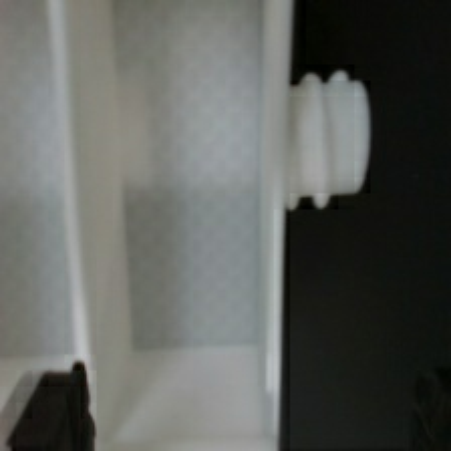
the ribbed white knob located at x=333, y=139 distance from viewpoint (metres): 0.095
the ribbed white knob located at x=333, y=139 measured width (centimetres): 2.3
